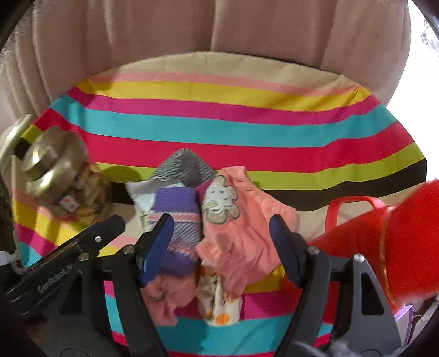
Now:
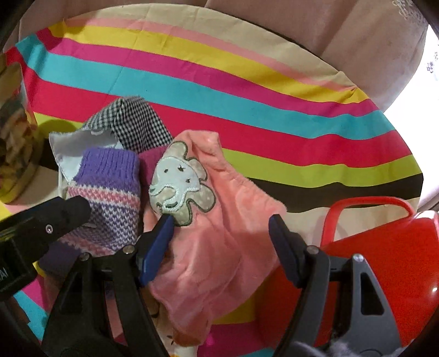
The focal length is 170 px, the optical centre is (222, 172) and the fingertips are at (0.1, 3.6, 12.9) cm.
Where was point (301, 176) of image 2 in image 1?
[316, 181]
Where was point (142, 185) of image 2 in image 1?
[199, 206]
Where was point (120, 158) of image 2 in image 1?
[181, 192]
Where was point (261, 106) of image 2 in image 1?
[278, 127]
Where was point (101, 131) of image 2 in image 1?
[168, 178]
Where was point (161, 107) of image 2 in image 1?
[200, 146]
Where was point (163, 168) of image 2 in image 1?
[210, 192]
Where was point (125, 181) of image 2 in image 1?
[186, 205]
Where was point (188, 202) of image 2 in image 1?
[225, 211]
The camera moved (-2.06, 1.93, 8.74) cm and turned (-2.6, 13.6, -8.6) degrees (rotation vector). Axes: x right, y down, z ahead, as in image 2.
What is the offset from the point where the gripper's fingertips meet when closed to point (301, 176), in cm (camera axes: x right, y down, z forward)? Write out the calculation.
Match in image 1: (316, 181)
Lens distortion: too large to triangulate
Estimated depth ≈ 25.1 cm
Right of the camera ≈ 12.8 cm
Down from the camera ≈ 0.6 cm
Offset = (right, down, depth) - fingertips = (12.8, 0.6, 25.1) - (0.1, 3.6, 12.9) = (12.7, -3.0, 12.2) cm
If I closed now, would that point be between the fingertips? no
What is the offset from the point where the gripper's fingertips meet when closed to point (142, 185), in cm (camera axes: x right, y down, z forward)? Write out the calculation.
Match in image 1: (199, 206)
Lens distortion: too large to triangulate
Estimated depth ≈ 13.5 cm
Right of the camera ≈ -6.9 cm
Down from the camera ≈ 1.2 cm
Offset = (right, down, depth) - fingertips = (-6.9, 1.2, 13.5) - (0.1, 3.6, 12.9) = (-7.0, -2.4, 0.6) cm
If I closed now, would that point be between the fingertips? no
